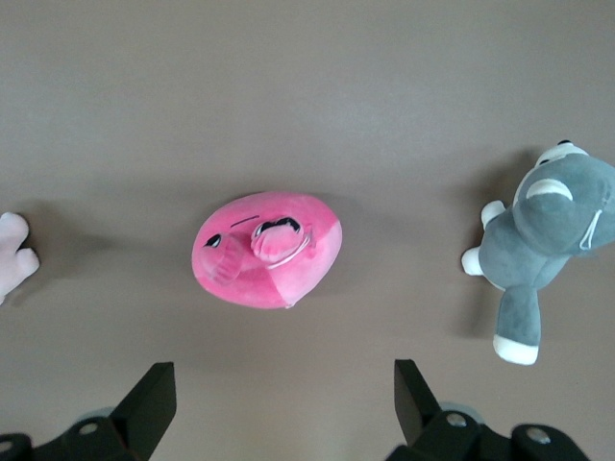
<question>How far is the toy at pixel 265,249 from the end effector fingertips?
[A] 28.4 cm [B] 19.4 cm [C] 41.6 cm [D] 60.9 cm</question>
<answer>[B]</answer>
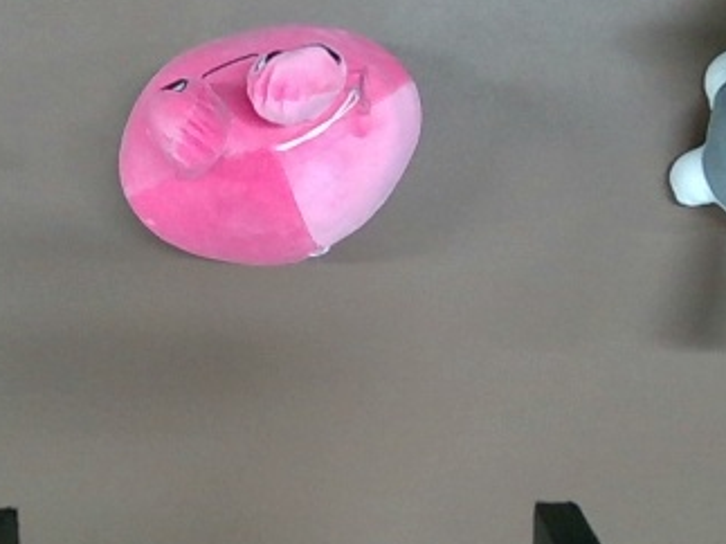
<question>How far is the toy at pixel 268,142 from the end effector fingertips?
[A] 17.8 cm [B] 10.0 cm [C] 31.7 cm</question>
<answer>[C]</answer>
